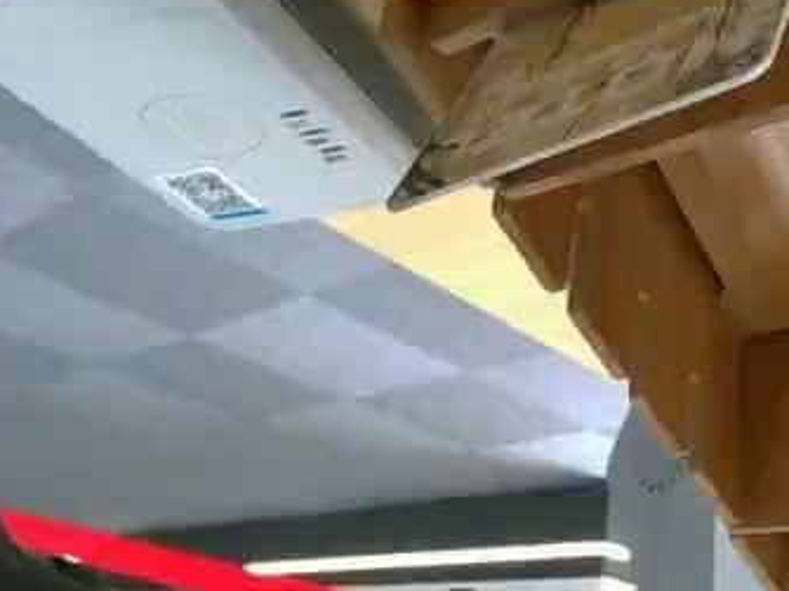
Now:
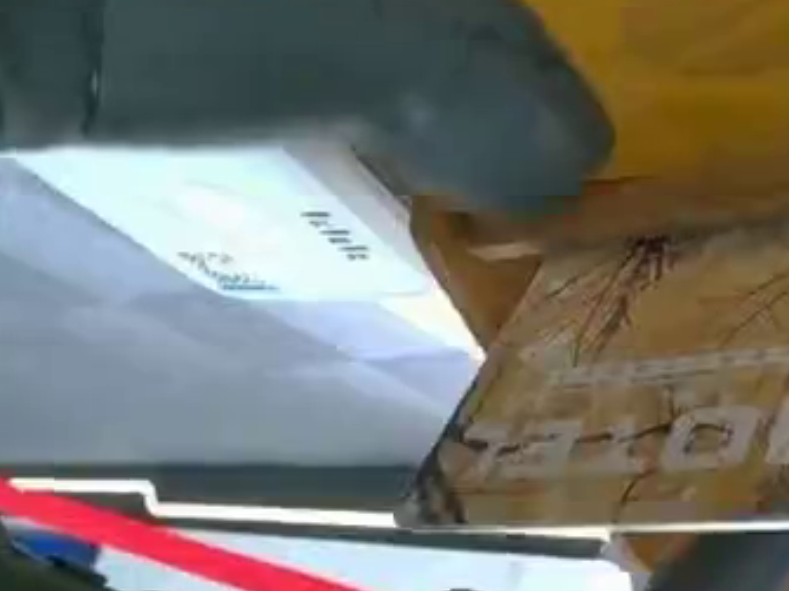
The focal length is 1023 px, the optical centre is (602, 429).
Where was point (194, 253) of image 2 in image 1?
[180, 177]
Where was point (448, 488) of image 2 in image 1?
[427, 176]
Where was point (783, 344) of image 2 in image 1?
[693, 12]
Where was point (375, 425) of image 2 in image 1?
[368, 466]
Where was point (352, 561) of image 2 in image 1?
out of view
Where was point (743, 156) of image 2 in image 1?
out of view
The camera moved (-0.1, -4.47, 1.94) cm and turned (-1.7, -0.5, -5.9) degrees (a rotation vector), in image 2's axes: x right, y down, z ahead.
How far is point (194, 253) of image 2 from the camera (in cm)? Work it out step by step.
Match in image 1: (180, 177)
Lens distortion: small
Without the rotation = (180, 177) rotated by (1.7, 0.5, 5.9) degrees = (217, 104)
Parallax in y = 104 - 253 = -149 px
Pixels from centre = 104 - 429 = -325 px
Depth = (focal length · move down - pixels from centre · move ahead) / parallax = (1023 · (-4.47) - (-325) · 1.94) / (-149) = (-4572.81 - (-630.5)) / (-149) = -3942.31 / (-149) = 26.5 cm
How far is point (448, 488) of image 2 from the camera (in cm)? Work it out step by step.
Match in image 1: (427, 176)
Lens distortion: small
Without the rotation = (427, 176) rotated by (1.7, 0.5, 5.9) degrees = (463, 128)
Parallax in y = 128 - 488 = -360 px
Pixels from centre = 128 - 429 = -301 px
Depth = (focal length · move down - pixels from centre · move ahead) / parallax = (1023 · (-4.47) - (-301) · 1.94) / (-360) = (-4572.81 - (-583.94)) / (-360) = -3988.87 / (-360) = 11.1 cm
